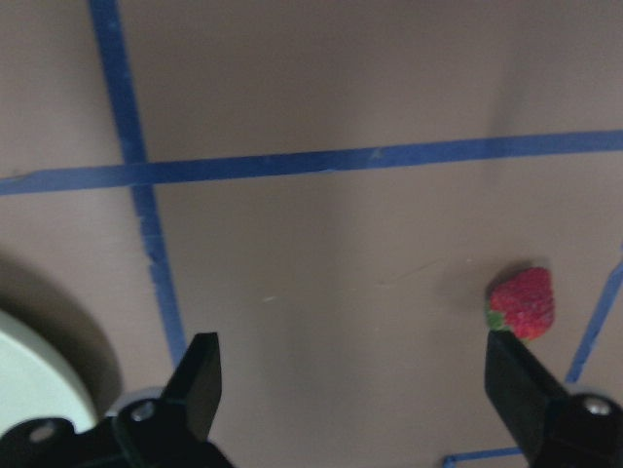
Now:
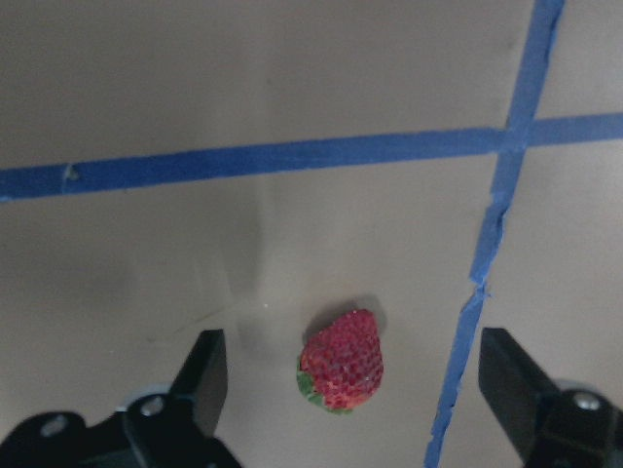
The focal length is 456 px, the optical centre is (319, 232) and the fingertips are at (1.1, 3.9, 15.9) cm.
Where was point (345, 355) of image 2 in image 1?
[533, 297]
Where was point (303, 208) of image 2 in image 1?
[513, 187]
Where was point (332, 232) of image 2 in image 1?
[528, 206]
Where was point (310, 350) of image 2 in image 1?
[501, 294]
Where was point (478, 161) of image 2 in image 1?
out of view
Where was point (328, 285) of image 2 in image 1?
[516, 246]
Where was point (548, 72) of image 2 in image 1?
out of view
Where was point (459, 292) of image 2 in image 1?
[610, 260]
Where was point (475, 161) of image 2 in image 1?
out of view
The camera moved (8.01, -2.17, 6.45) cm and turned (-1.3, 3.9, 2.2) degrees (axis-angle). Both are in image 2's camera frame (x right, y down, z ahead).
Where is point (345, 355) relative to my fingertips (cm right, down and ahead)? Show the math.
In image 1: (533, 297)
Lens distortion: small
With the camera's turn undone = (533, 297) rotated by (1.3, -3.9, -2.2) degrees = (498, 277)
Disparity in x = 498 - 345 = 153 px
Pixels from centre = 498 - 319 = 179 px
Depth = (focal length · move right - pixels from centre · move ahead) / disparity = (456 · 8.01 - 179 · 6.45) / 153 = (3652.56 - 1154.55) / 153 = 2498.01 / 153 = 16.3 cm
Right of the camera = (x - centre x) · depth / focal length = (345 - 319) · 16.3 / 456 = 0.9 cm
Down from the camera = (y - centre y) · depth / focal length = (355 - 232) · 16.3 / 456 = 4.4 cm
From the fingertips = (right, down, depth) - fingertips = (0.9, 4.4, 16.3) - (1.1, 3.9, 15.9) = (-0.2, 0.5, 0.4) cm
Would the fingertips close on that exact spot? yes
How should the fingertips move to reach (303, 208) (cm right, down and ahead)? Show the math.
In image 1: (513, 187)
Lens distortion: small
With the camera's turn undone = (513, 187) rotated by (1.3, -3.9, -2.2) degrees = (476, 171)
Disparity in x = 476 - 303 = 173 px
Pixels from centre = 476 - 319 = 157 px
Depth = (focal length · move right - pixels from centre · move ahead) / disparity = (456 · 8.01 - 157 · 6.45) / 173 = (3652.56 - 1012.65) / 173 = 2639.91 / 173 = 15.3 cm
Right of the camera = (x - centre x) · depth / focal length = (303 - 319) · 15.3 / 456 = -0.5 cm
Down from the camera = (y - centre y) · depth / focal length = (208 - 232) · 15.3 / 456 = -0.8 cm
From the fingertips = (right, down, depth) - fingertips = (-0.5, -0.8, 15.3) - (1.1, 3.9, 15.9) = (-1.6, -4.7, -0.6) cm
Would the fingertips close on that exact spot? no
